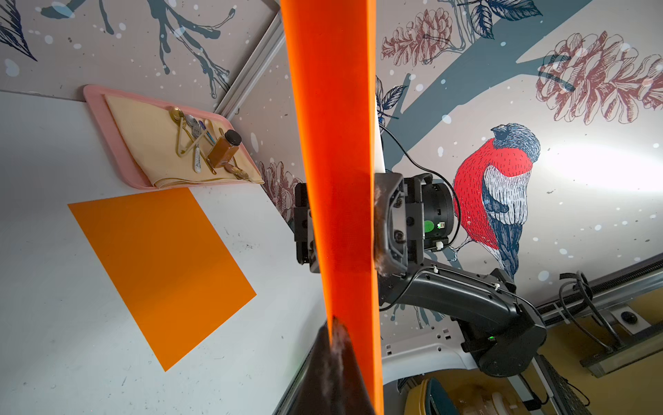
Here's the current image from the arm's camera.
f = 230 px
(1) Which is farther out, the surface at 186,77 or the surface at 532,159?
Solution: The surface at 186,77.
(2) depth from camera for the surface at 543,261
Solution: Around 57.8 cm.
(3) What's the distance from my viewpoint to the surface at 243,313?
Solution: Around 49.0 cm.
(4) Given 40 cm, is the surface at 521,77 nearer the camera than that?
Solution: Nope.
